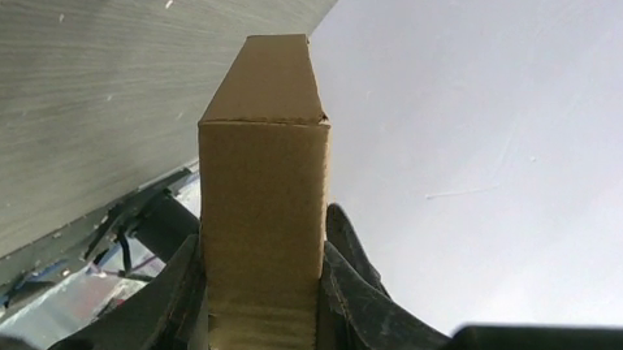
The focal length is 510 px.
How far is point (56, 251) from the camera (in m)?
0.417
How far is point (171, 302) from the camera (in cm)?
8.8
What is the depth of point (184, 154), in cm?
59.3
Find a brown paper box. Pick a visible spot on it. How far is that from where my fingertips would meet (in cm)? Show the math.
Where the fingertips would meet: pixel (260, 239), depth ≈ 14.9 cm
Brown paper box: pixel (263, 128), depth ≈ 9.7 cm
Forward = object depth - fingertip depth = 9.7 - 14.9 = -5.2 cm
Right of the fingertips ≈ 0.2 cm
Down from the fingertips ≈ -2.7 cm
Distance = √(forward² + right² + down²) = √((-5.2)² + 0.2² + (-2.7)²) = 5.9 cm
